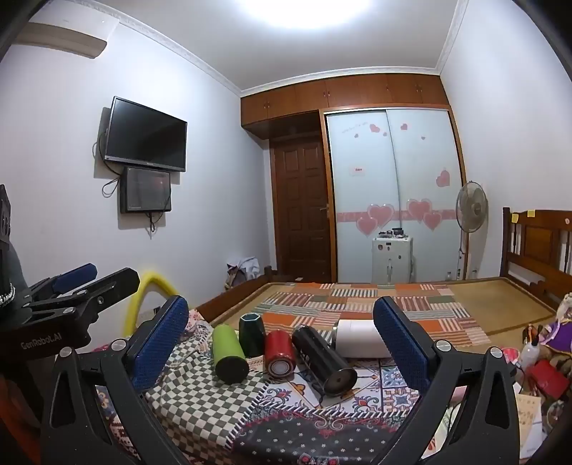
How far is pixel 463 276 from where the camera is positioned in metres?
1.61

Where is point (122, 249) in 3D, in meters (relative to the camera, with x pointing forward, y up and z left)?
(1.113, -0.077, 0.969)

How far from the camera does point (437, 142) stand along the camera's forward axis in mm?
1725

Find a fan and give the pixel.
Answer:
(472,211)

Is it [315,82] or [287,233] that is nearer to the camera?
[315,82]

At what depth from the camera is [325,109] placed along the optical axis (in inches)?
83.20

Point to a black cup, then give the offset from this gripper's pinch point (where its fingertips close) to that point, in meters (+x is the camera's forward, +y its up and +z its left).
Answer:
[323, 357], offset (0.203, -0.170, -0.074)

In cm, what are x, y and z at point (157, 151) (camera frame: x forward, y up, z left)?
(126.9, 59.0, 84.1)

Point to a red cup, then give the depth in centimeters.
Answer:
(280, 352), 36.7 centimeters

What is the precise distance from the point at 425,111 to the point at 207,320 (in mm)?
2717

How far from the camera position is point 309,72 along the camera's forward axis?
203.1 centimetres

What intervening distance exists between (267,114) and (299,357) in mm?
2601

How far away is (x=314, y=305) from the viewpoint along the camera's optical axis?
116.7cm

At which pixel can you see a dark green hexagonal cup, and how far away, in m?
[252, 334], 0.452 m

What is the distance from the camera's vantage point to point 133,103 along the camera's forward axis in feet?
3.32

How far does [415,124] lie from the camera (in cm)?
178.9

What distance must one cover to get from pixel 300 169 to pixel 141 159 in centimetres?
219.2

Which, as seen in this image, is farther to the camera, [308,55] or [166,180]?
[308,55]

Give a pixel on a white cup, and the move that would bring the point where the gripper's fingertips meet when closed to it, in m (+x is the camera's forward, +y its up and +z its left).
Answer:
(359, 338), offset (0.246, -0.158, -0.152)

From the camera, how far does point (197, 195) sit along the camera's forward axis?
1.81m

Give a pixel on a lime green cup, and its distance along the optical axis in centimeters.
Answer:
(228,354), 35.1 centimeters

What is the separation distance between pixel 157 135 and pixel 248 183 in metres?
1.50

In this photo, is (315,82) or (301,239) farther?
(301,239)
